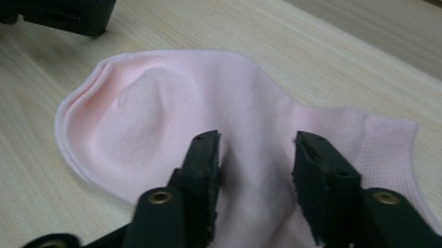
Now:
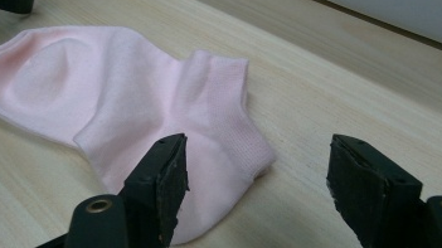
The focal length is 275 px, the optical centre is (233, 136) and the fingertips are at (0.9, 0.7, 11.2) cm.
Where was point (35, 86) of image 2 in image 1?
[130, 141]
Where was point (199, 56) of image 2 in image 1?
[351, 116]
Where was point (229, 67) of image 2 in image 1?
[392, 134]
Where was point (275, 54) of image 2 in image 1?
[429, 102]
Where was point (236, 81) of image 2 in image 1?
[401, 154]
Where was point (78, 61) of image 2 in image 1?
[175, 101]
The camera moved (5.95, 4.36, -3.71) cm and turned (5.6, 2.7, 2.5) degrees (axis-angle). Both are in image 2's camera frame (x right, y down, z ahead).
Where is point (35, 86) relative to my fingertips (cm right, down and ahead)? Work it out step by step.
Match in image 1: (130, 141)
Lens distortion: small
With the camera's turn undone = (130, 141) rotated by (-5.6, -2.7, -2.5) degrees = (115, 173)
Disparity in y = 173 - 86 = 87 px
Pixels from centre = 173 - 136 = 37 px
Depth = (focal length · move down - pixels from centre · move ahead) / disparity = (275 · 4.36 - 37 · (-3.71)) / 87 = (1199 - (-137.27)) / 87 = 1336.27 / 87 = 15.4 cm
Right of the camera ≈ -11.2 cm
Down from the camera ≈ -2.9 cm
Offset = (right, down, depth) - fingertips = (-11.2, -2.9, 15.4) - (0.9, 0.7, 11.2) = (-12.1, -3.6, 4.2) cm
Between the fingers? no
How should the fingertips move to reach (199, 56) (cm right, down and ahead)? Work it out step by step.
Match in image 1: (351, 116)
Lens distortion: small
With the camera's turn undone = (351, 116) rotated by (-5.6, -2.7, -2.5) degrees = (335, 138)
Disparity in x = 335 - 199 = 136 px
Pixels from centre = 335 - 233 = 102 px
Depth = (focal length · move right - pixels from centre · move ahead) / disparity = (275 · 5.95 - 102 · (-3.71)) / 136 = (1636.25 - (-378.42)) / 136 = 2014.67 / 136 = 14.8 cm
Right of the camera = (x - centre x) · depth / focal length = (199 - 233) · 14.8 / 275 = -1.8 cm
Down from the camera = (y - centre y) · depth / focal length = (56 - 136) · 14.8 / 275 = -4.3 cm
Offset = (right, down, depth) - fingertips = (-1.8, -4.3, 14.8) - (0.9, 0.7, 11.2) = (-2.7, -5.0, 3.6) cm
Between the fingers? no
